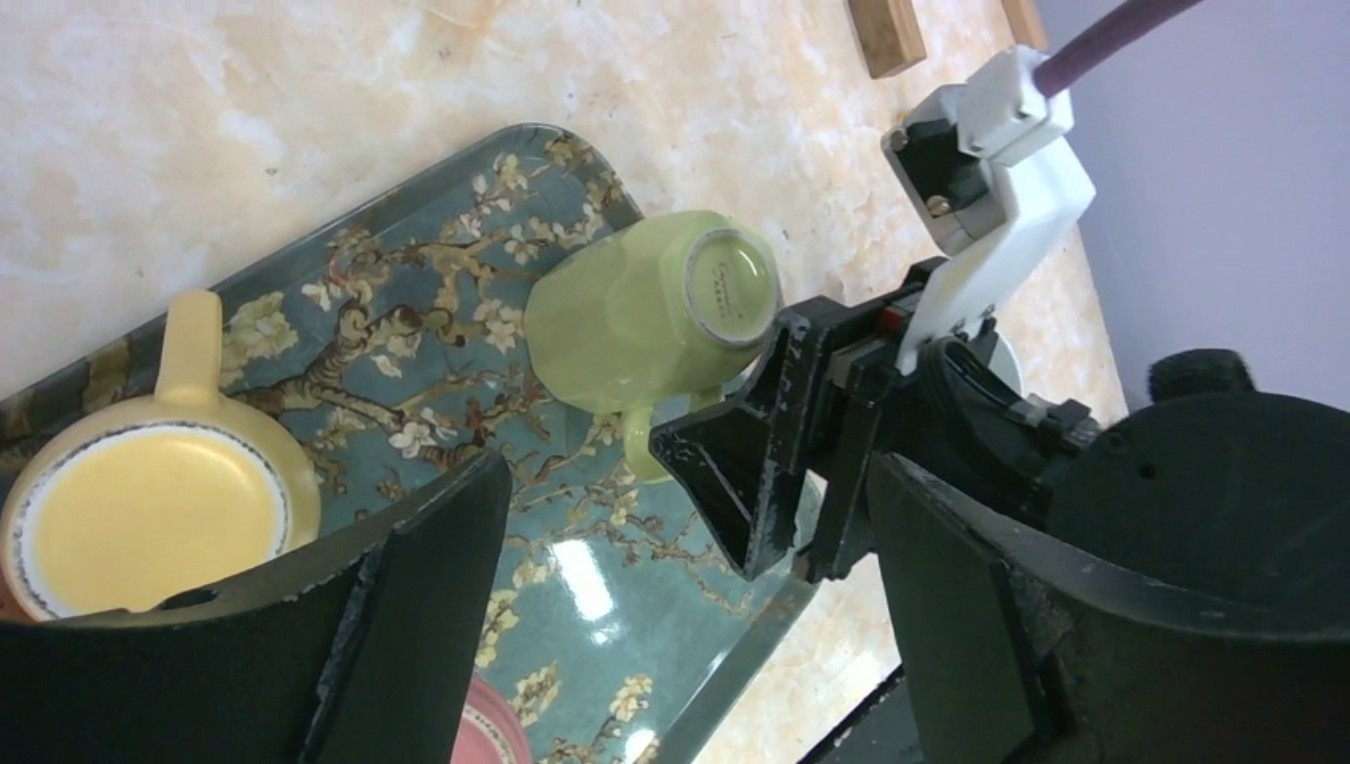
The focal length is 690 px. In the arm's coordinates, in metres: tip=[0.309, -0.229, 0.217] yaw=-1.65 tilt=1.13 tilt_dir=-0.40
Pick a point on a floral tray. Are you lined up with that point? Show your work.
Floral tray: at (378, 341)
Going straight down, the gripper lands at: (449, 482)
Gap right in the image ≈ -0.036 m
Gap up in the image ≈ 0.060 m
Image right, in the arm's axes = (cos(yaw), sin(yaw)) = (cos(-1.65), sin(-1.65)) = (-0.079, -0.997)
Image up, in the arm's axes = (-sin(yaw), cos(yaw)) = (0.997, -0.079)
Move = gap right * image right + gap up * image up = -0.036 * (-0.079, -0.997) + 0.060 * (0.997, -0.079) = (0.063, 0.031) m
Target = tip + move = (0.309, -0.229) + (0.063, 0.031) = (0.372, -0.198) m
Length of the move = sqrt(0.063^2 + 0.031^2) = 0.070 m
Lined up (within 0.02 m)? 0.070 >= 0.02, so no
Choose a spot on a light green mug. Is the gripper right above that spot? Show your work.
Light green mug: at (653, 309)
Going straight down, the gripper lands at: (449, 482)
Gap right in the image ≈ 0.043 m
Gap up in the image ≈ 0.064 m
Image right, in the arm's axes = (cos(yaw), sin(yaw)) = (cos(-1.65), sin(-1.65)) = (-0.079, -0.997)
Image up, in the arm's axes = (-sin(yaw), cos(yaw)) = (0.997, -0.079)
Move = gap right * image right + gap up * image up = 0.043 * (-0.079, -0.997) + 0.064 * (0.997, -0.079) = (0.060, -0.048) m
Target = tip + move = (0.309, -0.229) + (0.060, -0.048) = (0.369, -0.277) m
Length of the move = sqrt(0.060^2 + (-0.048)^2) = 0.077 m
Lined up (within 0.02 m)? 0.077 >= 0.02, so no
